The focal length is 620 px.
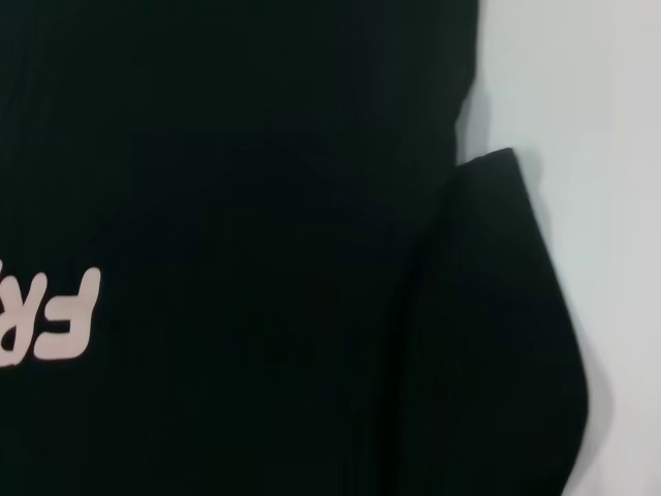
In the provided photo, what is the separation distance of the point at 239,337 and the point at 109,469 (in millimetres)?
80

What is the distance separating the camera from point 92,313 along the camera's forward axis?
31.4 cm

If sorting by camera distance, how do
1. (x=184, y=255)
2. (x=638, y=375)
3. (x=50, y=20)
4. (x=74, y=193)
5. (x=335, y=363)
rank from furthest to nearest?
(x=50, y=20) > (x=74, y=193) > (x=184, y=255) > (x=335, y=363) > (x=638, y=375)

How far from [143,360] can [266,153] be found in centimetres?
11.5

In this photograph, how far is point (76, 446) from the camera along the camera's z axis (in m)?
0.29

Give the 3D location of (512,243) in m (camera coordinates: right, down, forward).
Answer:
(0.068, -0.002, 0.241)

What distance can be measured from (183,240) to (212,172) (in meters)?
0.04

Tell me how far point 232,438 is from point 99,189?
16.6 cm

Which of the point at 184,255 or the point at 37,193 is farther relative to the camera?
the point at 37,193

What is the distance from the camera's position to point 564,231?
0.779 feet

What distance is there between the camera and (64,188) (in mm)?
357

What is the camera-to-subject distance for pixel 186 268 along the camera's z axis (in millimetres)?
302

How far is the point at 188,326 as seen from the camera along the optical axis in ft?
0.95

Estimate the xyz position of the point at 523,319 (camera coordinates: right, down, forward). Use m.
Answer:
(0.068, 0.026, 0.230)

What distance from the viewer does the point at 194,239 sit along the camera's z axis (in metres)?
0.31

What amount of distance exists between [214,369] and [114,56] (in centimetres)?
21.8

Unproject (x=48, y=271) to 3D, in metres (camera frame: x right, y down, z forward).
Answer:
(-0.154, 0.012, 0.337)

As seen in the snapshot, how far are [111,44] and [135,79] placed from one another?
0.04 meters

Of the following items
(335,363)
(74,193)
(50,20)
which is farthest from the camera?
(50,20)

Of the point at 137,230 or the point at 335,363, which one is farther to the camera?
the point at 137,230

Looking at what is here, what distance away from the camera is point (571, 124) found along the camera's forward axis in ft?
0.83

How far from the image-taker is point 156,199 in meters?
0.33

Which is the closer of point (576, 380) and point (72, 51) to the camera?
point (576, 380)
